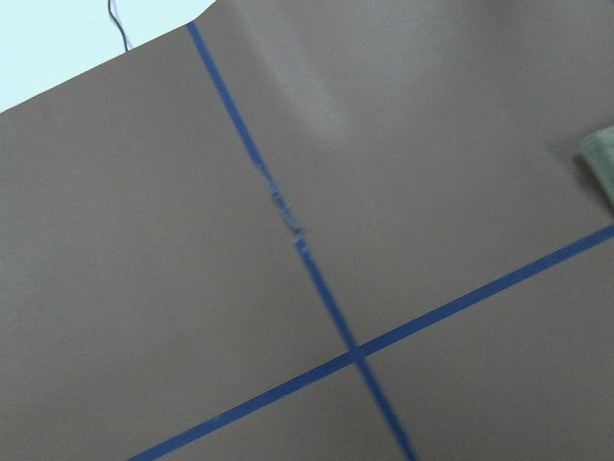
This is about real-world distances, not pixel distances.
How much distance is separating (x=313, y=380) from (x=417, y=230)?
0.524 feet

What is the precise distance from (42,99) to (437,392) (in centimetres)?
50.9

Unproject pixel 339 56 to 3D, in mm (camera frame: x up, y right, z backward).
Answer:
(184, 33, -463)

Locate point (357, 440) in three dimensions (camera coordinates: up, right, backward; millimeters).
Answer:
(-168, 40, -361)

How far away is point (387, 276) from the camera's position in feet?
1.291

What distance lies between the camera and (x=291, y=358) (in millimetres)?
386

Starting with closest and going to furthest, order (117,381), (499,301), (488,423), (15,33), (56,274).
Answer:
(488,423) → (499,301) → (117,381) → (56,274) → (15,33)

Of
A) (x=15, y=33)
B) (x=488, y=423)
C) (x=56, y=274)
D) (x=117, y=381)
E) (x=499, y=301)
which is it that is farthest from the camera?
(x=15, y=33)

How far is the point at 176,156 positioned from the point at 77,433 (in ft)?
0.894

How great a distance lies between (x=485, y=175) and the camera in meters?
0.406

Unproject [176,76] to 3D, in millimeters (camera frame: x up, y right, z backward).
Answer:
(170, -142, -483)

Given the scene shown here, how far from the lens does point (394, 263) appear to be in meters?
0.396

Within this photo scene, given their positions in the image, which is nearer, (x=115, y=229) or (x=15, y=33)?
(x=115, y=229)

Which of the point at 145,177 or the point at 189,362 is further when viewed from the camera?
the point at 145,177

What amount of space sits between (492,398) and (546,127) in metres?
0.246

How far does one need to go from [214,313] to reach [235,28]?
309 mm

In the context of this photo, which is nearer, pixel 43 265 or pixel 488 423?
pixel 488 423

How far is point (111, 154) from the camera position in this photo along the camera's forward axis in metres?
0.467

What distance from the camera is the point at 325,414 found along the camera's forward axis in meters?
0.370

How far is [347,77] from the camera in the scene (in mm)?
455

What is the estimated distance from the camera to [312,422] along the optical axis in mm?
370

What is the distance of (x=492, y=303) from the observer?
1.231 feet

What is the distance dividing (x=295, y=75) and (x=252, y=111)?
2.34 inches
